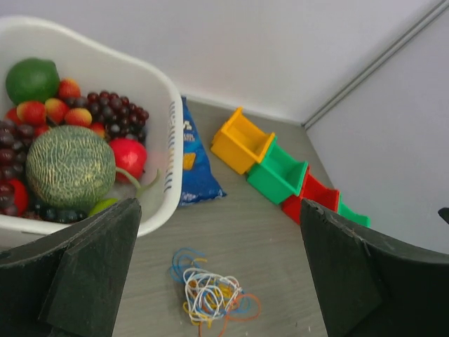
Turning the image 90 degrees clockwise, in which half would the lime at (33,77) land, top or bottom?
top
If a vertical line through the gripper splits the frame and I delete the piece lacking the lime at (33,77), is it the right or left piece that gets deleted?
right
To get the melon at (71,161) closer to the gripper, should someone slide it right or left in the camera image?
right
